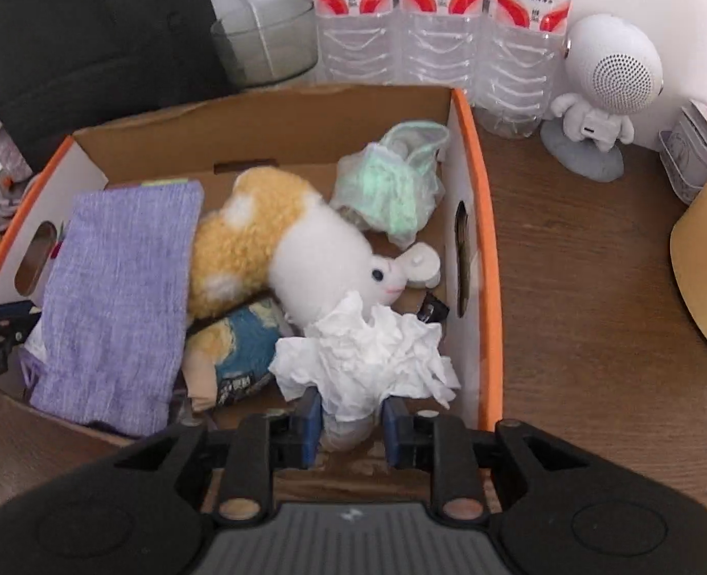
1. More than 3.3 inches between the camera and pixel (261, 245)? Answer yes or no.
yes
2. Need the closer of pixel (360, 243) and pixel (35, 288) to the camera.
pixel (360, 243)
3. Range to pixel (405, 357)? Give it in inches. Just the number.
5.7
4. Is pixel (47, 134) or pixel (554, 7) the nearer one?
pixel (554, 7)
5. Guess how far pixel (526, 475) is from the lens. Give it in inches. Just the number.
2.4
